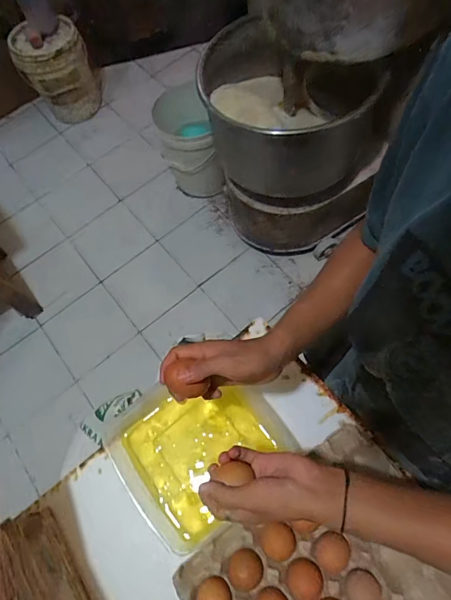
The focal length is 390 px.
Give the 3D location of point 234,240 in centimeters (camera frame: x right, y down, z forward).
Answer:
(4.0, -25.4, 164.7)

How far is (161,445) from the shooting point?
1.875ft

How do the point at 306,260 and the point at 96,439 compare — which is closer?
the point at 96,439

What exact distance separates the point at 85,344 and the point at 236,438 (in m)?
1.07

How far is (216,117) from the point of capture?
111.0 cm

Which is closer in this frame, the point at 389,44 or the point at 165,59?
the point at 389,44

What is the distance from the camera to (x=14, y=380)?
57.40 inches

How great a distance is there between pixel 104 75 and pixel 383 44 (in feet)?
5.40

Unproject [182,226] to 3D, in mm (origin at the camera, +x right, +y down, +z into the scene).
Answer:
(-187, -319, 1665)

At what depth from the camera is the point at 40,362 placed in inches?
57.45

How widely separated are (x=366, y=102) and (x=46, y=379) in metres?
1.39

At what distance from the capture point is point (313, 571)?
470 millimetres

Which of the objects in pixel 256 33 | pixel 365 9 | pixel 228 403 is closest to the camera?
pixel 228 403

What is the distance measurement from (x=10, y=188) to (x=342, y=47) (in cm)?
157.7

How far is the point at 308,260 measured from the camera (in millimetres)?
1532

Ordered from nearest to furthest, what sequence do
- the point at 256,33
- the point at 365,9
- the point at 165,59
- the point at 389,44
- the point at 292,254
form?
1. the point at 365,9
2. the point at 389,44
3. the point at 256,33
4. the point at 292,254
5. the point at 165,59

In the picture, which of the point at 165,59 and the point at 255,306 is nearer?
the point at 255,306

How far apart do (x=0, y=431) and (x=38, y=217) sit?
3.389 feet

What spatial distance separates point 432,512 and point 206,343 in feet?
0.87

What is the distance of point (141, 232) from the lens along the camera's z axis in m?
1.76

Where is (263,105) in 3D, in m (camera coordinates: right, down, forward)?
(0.113, -0.576, 1.142)

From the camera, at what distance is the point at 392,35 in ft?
2.81

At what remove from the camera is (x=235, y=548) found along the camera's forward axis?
0.49 m
